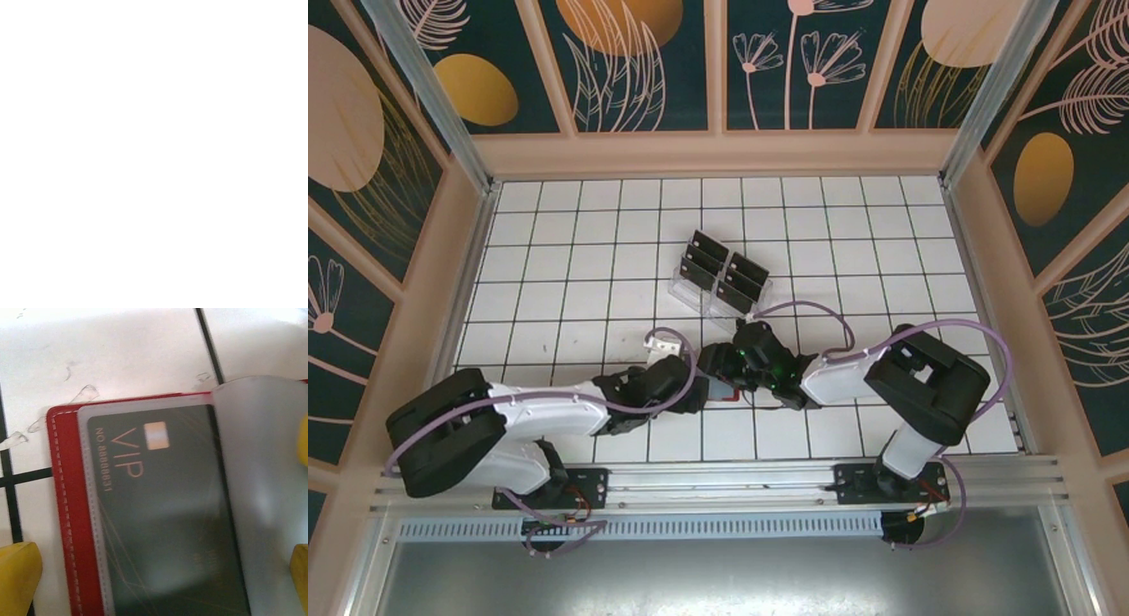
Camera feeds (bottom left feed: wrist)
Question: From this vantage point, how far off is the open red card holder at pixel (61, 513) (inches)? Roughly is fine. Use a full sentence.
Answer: Along the camera's viewing axis, the open red card holder at pixel (61, 513) is 4 in out.

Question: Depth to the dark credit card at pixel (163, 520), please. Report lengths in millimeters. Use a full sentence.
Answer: The dark credit card at pixel (163, 520) sits 96 mm from the camera.

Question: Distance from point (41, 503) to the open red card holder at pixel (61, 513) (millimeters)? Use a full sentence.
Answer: In the real scene, the open red card holder at pixel (61, 513) and point (41, 503) are separated by 12 mm, point to point.

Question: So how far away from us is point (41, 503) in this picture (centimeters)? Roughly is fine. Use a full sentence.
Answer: Relative to the camera, point (41, 503) sits at a depth of 10 cm.

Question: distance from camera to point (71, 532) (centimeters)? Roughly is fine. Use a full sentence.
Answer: From where the picture was taken, point (71, 532) is about 9 cm away.

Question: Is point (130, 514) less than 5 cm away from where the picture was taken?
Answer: No.

